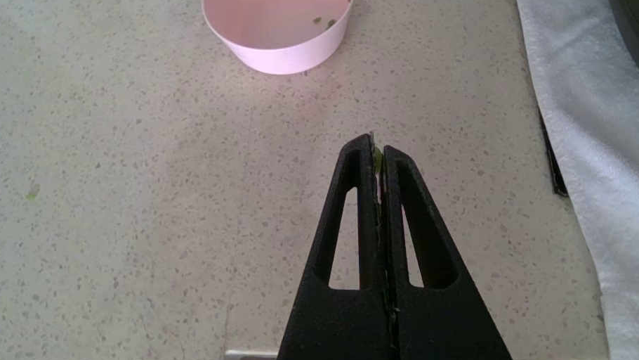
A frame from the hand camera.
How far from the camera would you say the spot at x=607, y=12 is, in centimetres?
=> The depth is 34.4 centimetres.
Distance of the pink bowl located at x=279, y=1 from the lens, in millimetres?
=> I'd estimate 383 millimetres.
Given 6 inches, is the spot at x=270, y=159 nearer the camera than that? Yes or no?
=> No.
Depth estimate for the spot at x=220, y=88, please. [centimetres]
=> Roughly 36.8 centimetres from the viewpoint.
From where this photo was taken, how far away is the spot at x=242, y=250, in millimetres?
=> Around 313 millimetres.
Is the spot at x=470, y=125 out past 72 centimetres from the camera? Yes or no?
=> No.
